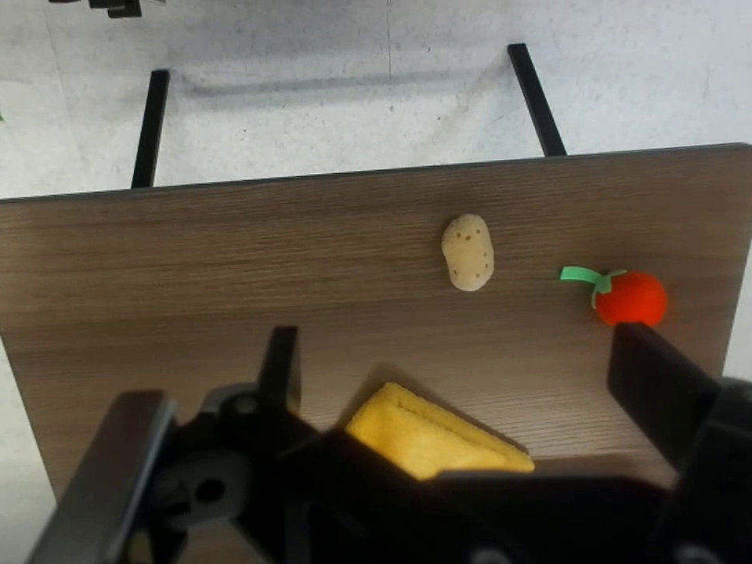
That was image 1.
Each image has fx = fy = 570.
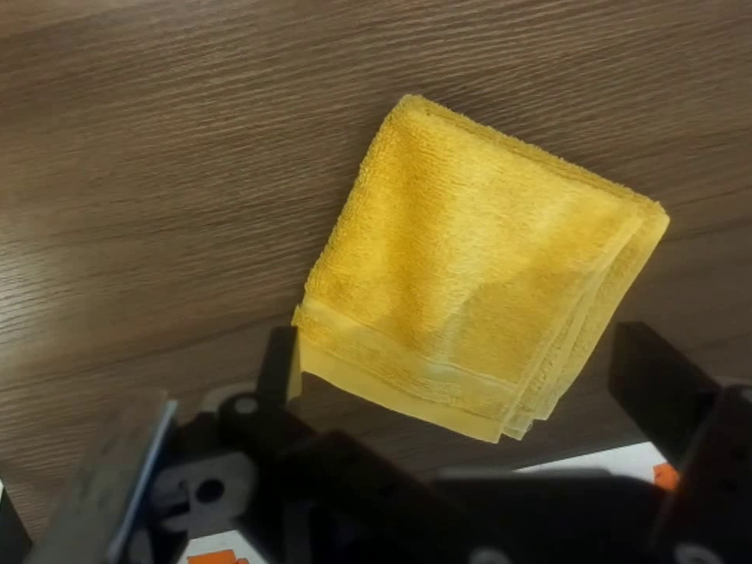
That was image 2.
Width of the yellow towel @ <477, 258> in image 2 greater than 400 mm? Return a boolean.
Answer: False
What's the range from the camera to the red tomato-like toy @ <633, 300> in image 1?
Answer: About 449 mm
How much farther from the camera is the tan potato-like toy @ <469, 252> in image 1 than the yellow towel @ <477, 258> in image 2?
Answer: 94 mm
